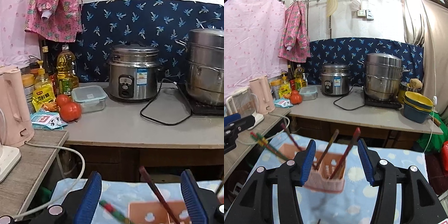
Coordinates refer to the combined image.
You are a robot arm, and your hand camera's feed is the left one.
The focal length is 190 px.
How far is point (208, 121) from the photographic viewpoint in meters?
0.690

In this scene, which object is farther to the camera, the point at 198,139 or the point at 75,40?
the point at 75,40

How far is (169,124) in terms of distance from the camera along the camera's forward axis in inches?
26.65

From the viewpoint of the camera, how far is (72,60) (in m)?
0.901

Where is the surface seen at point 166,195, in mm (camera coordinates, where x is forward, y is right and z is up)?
(415, 132, -210)

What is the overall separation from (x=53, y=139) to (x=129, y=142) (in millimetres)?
248

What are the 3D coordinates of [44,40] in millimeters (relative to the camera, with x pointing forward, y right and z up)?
(971, -404, 415)

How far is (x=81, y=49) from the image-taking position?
3.615 ft

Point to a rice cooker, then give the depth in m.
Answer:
(134, 74), 0.799 m

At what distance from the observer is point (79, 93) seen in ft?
2.760

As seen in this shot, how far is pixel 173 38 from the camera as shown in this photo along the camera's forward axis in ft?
3.146

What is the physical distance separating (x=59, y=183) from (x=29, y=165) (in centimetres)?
9.8

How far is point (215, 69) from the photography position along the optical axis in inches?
25.08

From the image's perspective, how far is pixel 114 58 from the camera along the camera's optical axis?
825 mm

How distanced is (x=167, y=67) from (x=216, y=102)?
1.470 feet

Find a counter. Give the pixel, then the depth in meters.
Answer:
(185, 132), 0.628 meters

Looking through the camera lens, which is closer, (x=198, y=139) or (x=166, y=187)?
(x=166, y=187)

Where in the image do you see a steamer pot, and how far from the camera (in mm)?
(218, 72), 637 mm

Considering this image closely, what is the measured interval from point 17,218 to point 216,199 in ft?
1.280

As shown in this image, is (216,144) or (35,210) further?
(216,144)
